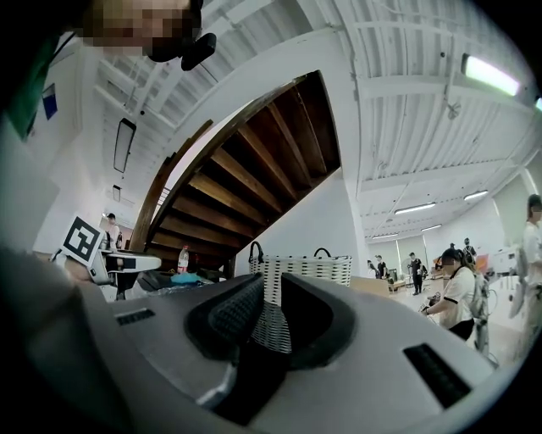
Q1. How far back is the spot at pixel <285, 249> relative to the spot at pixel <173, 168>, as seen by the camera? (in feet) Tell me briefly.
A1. Around 2 feet deeper.

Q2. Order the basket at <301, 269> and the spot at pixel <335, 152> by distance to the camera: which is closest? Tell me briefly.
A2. The basket at <301, 269>, by the look of it.

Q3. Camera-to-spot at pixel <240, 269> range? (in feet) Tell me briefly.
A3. Maybe 7 feet.

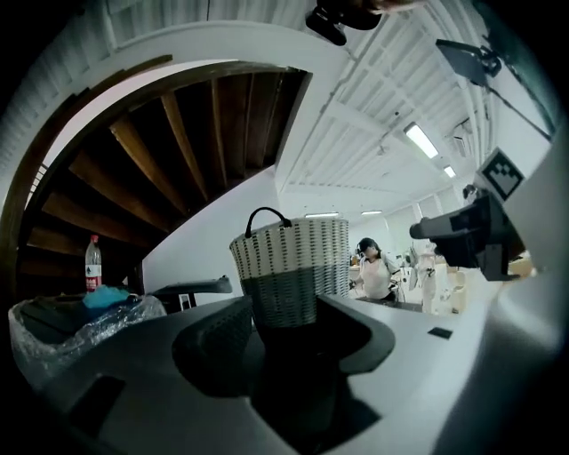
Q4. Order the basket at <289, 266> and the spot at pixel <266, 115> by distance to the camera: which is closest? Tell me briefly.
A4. The basket at <289, 266>, by the look of it.

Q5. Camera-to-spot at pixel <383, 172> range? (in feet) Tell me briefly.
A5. Maybe 8 feet.

